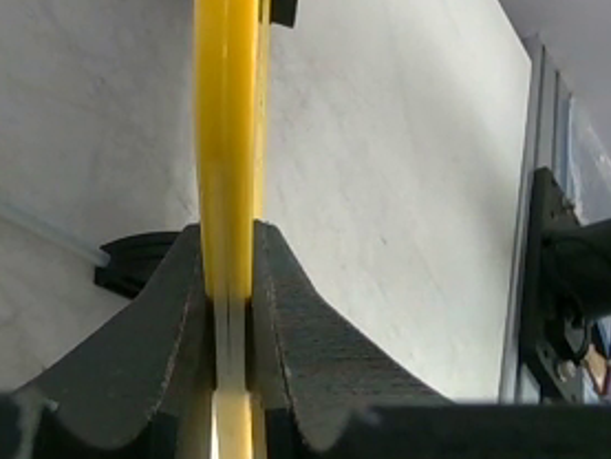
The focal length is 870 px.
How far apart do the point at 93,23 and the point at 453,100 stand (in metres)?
0.345

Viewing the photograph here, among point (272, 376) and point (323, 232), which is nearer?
point (272, 376)

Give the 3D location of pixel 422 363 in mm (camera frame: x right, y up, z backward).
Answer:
(56, -64, -436)

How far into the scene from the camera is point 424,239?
0.480 m

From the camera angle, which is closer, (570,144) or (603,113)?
(570,144)

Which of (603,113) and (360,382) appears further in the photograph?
(603,113)

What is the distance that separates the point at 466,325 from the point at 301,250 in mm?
160

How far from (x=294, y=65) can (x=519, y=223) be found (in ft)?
0.892

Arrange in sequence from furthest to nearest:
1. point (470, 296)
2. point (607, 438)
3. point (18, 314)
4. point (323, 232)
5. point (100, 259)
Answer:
1. point (470, 296)
2. point (323, 232)
3. point (100, 259)
4. point (18, 314)
5. point (607, 438)

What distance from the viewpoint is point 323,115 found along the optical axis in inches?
16.72

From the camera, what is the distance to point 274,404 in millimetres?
80

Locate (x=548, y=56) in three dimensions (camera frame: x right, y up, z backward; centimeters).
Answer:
(23.2, 16.7, -83.5)

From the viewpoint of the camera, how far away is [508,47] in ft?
2.481

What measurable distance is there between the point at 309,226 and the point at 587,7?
0.532 meters

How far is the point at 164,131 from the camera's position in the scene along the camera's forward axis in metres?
0.316

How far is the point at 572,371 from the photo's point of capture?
23.08 inches

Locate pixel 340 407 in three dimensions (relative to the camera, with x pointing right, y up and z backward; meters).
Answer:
(0.003, -0.015, -0.076)

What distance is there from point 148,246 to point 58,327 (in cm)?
4.4

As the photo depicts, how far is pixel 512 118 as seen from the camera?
2.304 feet

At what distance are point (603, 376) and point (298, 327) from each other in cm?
60.0

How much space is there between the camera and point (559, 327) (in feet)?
1.898

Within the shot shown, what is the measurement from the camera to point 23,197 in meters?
0.250

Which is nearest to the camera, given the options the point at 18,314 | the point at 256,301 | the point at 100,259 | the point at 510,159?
the point at 256,301
